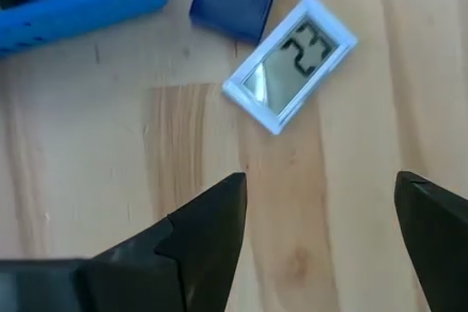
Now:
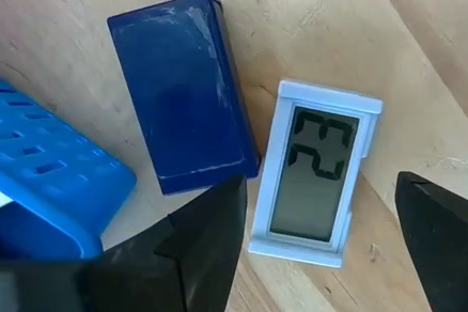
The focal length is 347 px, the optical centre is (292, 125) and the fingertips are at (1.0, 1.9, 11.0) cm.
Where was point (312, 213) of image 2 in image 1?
[277, 88]
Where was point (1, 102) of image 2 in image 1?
out of view
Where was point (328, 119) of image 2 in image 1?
[320, 35]
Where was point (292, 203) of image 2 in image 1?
[268, 74]
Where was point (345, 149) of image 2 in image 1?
[321, 60]
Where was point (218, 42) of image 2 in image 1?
out of view
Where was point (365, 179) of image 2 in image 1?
[318, 95]
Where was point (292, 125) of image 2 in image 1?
[297, 25]
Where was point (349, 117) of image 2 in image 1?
[333, 41]
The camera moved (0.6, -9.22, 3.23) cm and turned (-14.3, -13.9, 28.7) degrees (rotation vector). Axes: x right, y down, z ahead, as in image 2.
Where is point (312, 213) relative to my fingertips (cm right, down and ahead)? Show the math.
In image 1: (277, 88)
Lens distortion: small
With the camera's turn undone = (277, 88) rotated by (14.3, 13.9, -28.7) degrees = (321, -10)
Parallax in y = -10 - 213 = -223 px
Pixels from centre = -10 - 125 = -135 px
Depth = (focal length × move down - pixels from centre × move ahead) / parallax = (347 × (-9.22) - (-135) × 3.23) / (-223) = (-3199.34 - (-436.05)) / (-223) = -2763.29 / (-223) = 12.4 cm
Right of the camera = (x - centre x) × depth / focal length = (312 - 292) × 12.4 / 347 = 0.7 cm
Down from the camera = (y - centre y) × depth / focal length = (213 - 125) × 12.4 / 347 = 3.1 cm
From the fingertips = (right, down, depth) - fingertips = (0.7, 3.1, 12.4) - (1.0, 1.9, 11.0) = (-0.3, 1.2, 1.4) cm
Between the fingers? maybe
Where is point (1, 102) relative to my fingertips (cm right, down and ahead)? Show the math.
In image 1: out of view, so can't triangulate
Estimated depth ≈ 10.8 cm
Right of the camera = (x - centre x) × depth / focal length = (1 - 292) × 10.8 / 347 = -9.1 cm
Down from the camera = (y - centre y) × depth / focal length = (102 - 125) × 10.8 / 347 = -0.7 cm
From the fingertips = (right, down, depth) - fingertips = (-9.1, -0.7, 10.8) - (1.0, 1.9, 11.0) = (-10.1, -2.6, -0.2) cm
Between the fingers? no
